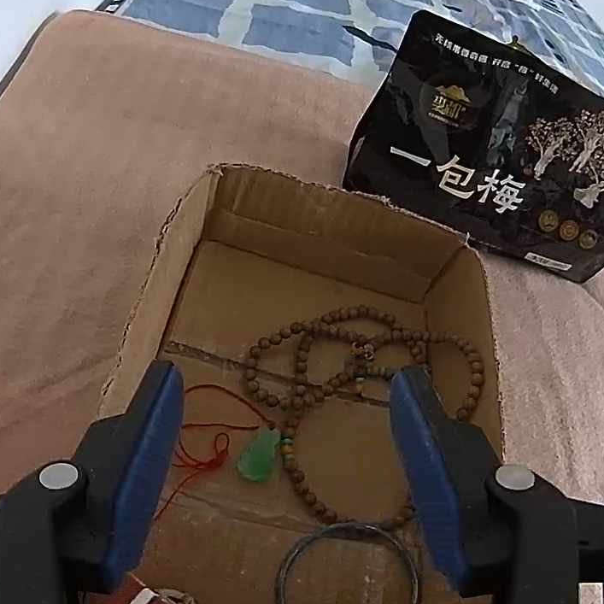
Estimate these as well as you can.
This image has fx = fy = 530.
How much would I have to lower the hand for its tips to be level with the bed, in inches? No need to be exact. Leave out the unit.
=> 5
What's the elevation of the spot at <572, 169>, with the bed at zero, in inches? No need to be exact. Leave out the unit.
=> 3
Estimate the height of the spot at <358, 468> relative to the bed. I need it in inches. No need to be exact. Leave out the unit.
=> 0
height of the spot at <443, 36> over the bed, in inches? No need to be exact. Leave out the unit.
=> 5
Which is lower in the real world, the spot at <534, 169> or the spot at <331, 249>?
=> spot at <331, 249>
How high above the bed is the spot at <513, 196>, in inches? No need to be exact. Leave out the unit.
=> 2
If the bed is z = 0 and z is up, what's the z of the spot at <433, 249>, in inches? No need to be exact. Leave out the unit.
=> 2
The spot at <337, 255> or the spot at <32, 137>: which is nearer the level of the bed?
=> spot at <32, 137>
